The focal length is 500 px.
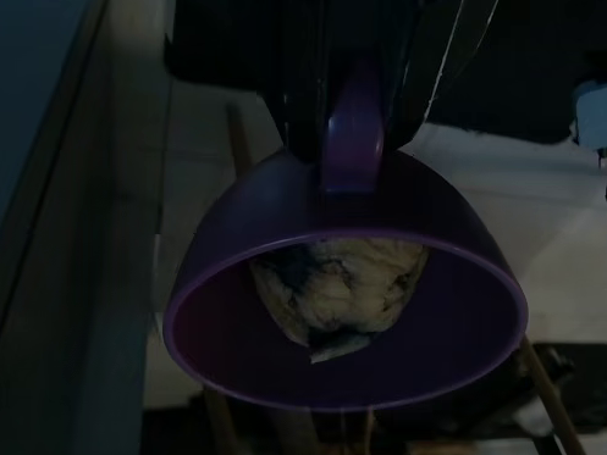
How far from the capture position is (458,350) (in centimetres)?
13.3

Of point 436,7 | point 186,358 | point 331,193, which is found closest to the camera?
point 436,7

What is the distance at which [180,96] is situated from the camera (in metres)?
0.816

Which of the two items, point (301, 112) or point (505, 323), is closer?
point (301, 112)

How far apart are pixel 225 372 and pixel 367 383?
0.041 m

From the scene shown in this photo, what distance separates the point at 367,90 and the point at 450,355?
86 millimetres

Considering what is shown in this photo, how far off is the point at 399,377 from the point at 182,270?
73 mm

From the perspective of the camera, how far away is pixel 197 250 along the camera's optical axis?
0.333 ft

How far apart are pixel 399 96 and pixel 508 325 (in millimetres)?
70

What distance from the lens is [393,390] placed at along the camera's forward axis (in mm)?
142

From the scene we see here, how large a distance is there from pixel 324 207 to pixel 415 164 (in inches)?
1.21

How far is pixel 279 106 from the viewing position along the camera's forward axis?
0.071 metres

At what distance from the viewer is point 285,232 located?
0.081 m

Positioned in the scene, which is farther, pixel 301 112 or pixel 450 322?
pixel 450 322

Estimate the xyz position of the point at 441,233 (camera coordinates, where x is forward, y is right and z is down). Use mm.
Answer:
(87, 24, 1)

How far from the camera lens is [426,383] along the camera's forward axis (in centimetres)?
13.8

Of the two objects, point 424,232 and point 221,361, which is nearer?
point 424,232

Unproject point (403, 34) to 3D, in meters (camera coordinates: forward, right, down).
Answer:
(0.066, 0.013, -0.026)

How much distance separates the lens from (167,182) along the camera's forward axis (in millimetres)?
896

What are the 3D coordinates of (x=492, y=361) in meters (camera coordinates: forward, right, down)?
(0.123, 0.046, 0.033)

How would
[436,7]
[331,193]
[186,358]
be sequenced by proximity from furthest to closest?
[186,358] → [331,193] → [436,7]

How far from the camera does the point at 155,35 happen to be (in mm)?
754
